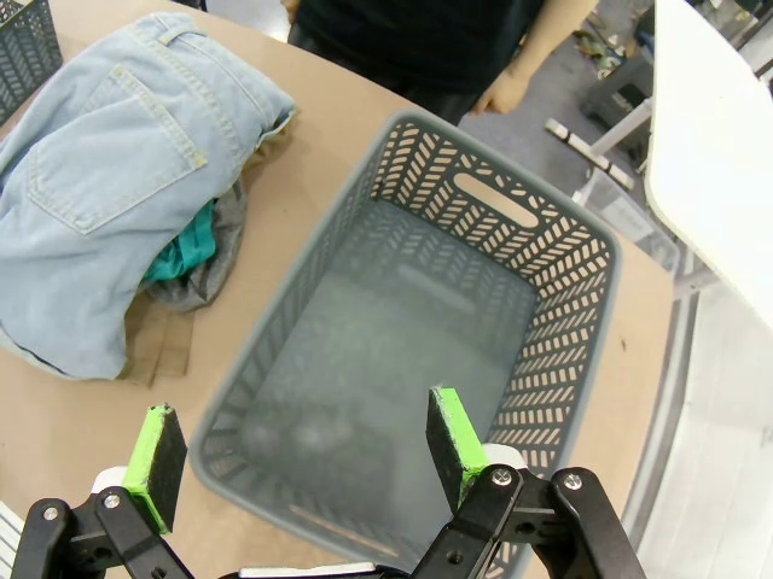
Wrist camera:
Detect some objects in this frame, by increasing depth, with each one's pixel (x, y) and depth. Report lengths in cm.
- light blue jeans: [120, 150]; 26.7 cm
- teal cloth: [196, 244]; 32.5 cm
- gray cloth: [195, 290]; 34.7 cm
- gray plastic basket: [440, 259]; 42.4 cm
- white table: [708, 177]; 64.2 cm
- clear plastic bin: [600, 194]; 162.3 cm

